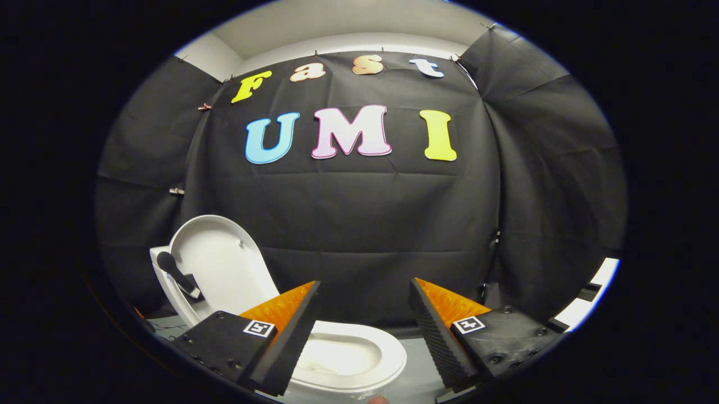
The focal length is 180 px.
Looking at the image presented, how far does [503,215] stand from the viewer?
701 mm

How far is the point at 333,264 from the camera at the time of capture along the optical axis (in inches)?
30.74

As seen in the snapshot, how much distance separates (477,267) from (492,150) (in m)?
0.700

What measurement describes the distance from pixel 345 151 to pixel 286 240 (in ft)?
1.775

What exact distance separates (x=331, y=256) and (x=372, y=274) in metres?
0.210

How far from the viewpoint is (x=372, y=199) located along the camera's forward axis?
76.1cm

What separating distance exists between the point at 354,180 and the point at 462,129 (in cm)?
62.2

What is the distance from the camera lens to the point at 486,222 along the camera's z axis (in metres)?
0.734

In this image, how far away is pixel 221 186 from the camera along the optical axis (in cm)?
77.4

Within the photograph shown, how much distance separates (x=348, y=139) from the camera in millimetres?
759

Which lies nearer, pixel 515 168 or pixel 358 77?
pixel 515 168

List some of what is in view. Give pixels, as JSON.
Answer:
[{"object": "tank", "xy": [168, 289]}, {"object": "toilet seat", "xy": [359, 359]}, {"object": "toilet lid", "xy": [224, 264]}]

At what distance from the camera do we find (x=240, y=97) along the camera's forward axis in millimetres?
748

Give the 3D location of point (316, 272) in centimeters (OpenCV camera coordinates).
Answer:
(-22.8, 36.9, 78.4)

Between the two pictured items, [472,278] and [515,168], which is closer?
[515,168]

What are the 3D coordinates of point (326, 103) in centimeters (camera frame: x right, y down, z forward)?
(-19.5, -59.3, 76.2)

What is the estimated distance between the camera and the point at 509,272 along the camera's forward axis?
60.5cm
